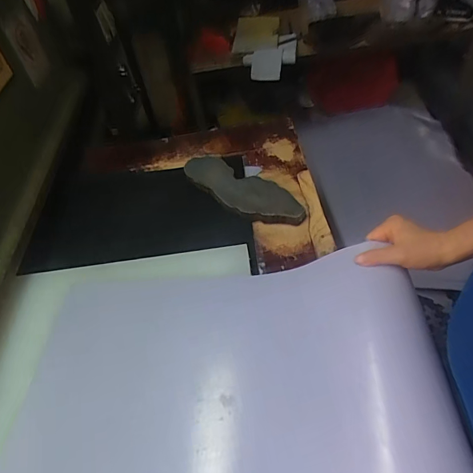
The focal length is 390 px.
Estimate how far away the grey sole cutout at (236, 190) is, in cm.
76.5
